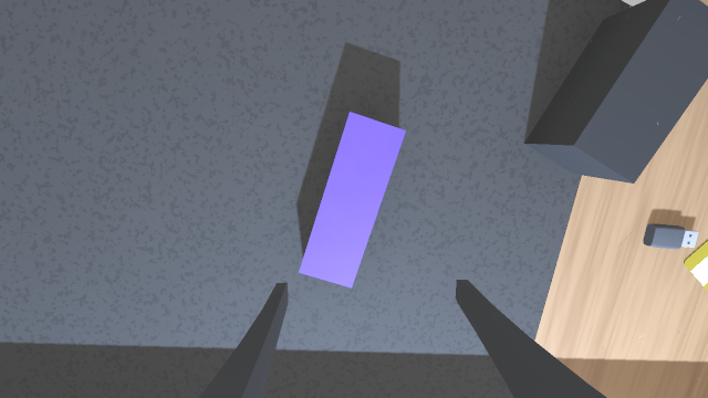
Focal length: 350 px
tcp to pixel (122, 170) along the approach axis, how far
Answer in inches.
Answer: 5.3 in
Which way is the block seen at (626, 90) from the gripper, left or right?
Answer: right
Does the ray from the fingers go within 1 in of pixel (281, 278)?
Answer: no
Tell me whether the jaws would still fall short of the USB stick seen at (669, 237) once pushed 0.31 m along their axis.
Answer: no
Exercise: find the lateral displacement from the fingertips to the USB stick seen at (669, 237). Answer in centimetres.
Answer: right 22.3 cm
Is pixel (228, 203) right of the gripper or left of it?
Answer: left
